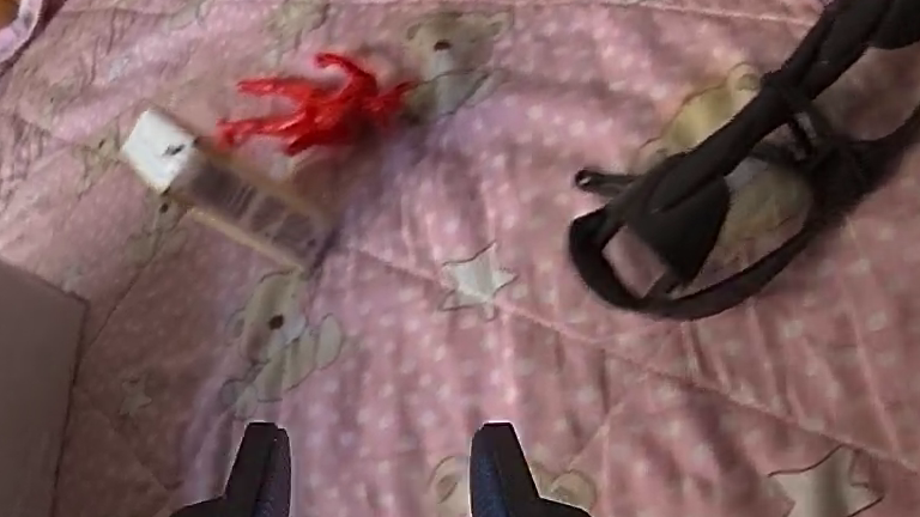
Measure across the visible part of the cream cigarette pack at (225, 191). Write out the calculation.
True span ~ 8.8 cm
Edges: (128, 134), (323, 249)
Span in pixels = sqrt((323 - 128)**2 + (249 - 134)**2) = 226 px
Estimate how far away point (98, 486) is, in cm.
31.6
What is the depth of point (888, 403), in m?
0.140
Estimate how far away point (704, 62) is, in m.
0.213
